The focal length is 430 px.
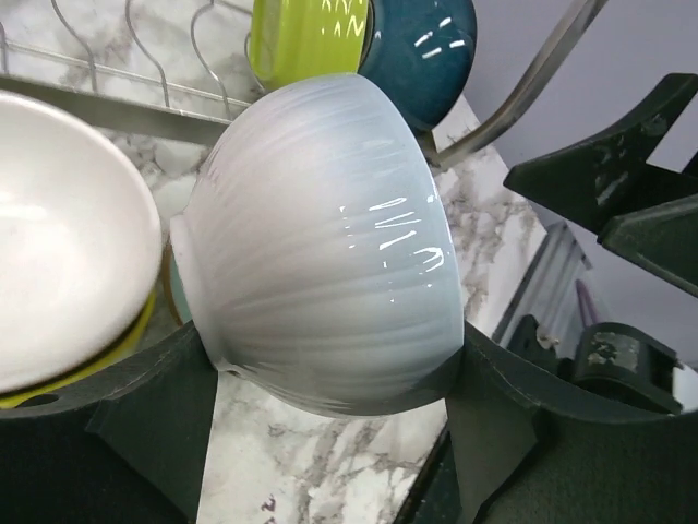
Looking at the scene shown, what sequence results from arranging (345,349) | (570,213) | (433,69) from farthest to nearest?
(433,69)
(570,213)
(345,349)

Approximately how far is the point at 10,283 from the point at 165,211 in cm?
11.2

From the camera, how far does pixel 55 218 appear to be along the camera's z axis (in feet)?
0.651

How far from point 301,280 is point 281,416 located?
0.746ft

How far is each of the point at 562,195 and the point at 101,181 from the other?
0.249 m

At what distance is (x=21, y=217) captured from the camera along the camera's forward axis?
193mm

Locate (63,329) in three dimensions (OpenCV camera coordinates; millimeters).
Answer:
(-128, 27, 187)

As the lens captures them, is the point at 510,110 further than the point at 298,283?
Yes

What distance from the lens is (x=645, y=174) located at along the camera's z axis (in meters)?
0.254

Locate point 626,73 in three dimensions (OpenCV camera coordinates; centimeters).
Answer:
(32.4, -22.9, 50.0)

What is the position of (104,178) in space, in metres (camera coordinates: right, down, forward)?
(-0.111, -0.040, 0.189)

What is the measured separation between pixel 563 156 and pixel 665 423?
23.9 centimetres

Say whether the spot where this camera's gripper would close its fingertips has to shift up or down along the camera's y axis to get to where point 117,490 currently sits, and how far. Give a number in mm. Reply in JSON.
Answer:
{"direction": "down", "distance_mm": 22}

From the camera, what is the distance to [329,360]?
0.104 metres

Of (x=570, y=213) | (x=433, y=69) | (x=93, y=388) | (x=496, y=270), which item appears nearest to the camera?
(x=93, y=388)

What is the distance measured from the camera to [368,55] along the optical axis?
0.289 meters

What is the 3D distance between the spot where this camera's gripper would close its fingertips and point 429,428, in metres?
0.275

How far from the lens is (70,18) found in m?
0.283

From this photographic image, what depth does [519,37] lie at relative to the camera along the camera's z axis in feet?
1.762

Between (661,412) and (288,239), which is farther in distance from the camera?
(661,412)

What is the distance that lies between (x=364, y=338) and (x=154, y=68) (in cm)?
30.4

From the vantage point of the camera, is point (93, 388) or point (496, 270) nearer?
point (93, 388)

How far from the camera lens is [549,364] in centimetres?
45.6

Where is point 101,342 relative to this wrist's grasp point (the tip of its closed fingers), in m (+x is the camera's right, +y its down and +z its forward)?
(-0.088, 0.009, 0.010)

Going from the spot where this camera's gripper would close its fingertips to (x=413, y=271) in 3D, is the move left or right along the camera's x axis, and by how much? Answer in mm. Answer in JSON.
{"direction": "right", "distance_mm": 21}

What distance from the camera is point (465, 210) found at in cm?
50.9

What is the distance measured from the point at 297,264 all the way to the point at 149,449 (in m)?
0.050
